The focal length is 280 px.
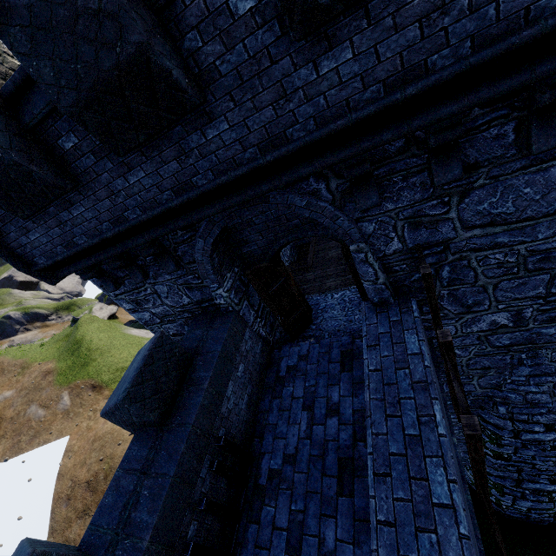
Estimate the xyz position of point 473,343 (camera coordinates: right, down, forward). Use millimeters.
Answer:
(4083, 1373, 5820)

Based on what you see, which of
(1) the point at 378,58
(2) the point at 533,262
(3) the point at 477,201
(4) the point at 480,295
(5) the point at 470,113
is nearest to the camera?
(1) the point at 378,58

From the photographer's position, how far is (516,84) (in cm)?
263

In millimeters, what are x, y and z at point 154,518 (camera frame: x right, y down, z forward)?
(-1650, 3201, 3705)

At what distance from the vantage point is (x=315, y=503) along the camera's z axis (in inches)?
174

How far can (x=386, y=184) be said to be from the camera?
390 centimetres

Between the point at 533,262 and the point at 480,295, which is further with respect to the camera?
the point at 480,295

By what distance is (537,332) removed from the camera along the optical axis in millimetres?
5277

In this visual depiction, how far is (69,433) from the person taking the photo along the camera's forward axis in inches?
845

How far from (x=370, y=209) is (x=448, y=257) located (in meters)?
1.58

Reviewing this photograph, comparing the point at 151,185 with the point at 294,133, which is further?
the point at 151,185

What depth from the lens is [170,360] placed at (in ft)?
17.0

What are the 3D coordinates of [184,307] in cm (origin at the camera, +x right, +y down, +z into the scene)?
(-229, 71, 682)

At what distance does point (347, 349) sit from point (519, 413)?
469 centimetres

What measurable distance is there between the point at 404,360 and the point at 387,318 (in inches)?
34.8

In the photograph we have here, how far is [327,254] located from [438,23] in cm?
756

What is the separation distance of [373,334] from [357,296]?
2.97 meters

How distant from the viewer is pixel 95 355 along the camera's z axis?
26.3 m

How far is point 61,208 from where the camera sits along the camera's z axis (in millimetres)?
4680

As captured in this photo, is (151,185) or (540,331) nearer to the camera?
(151,185)

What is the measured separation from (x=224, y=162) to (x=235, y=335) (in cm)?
371

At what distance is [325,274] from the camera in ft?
30.0

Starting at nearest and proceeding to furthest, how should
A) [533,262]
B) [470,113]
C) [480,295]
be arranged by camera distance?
1. [470,113]
2. [533,262]
3. [480,295]
